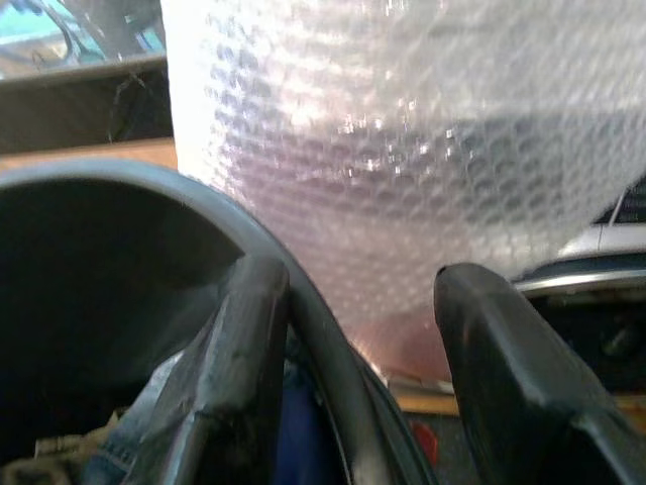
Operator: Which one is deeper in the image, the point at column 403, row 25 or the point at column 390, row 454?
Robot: point at column 403, row 25
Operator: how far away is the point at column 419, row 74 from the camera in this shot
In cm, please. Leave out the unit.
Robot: 12.4
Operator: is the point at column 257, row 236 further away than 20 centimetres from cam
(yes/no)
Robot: no
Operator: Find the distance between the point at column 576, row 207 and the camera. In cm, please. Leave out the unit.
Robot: 17.3
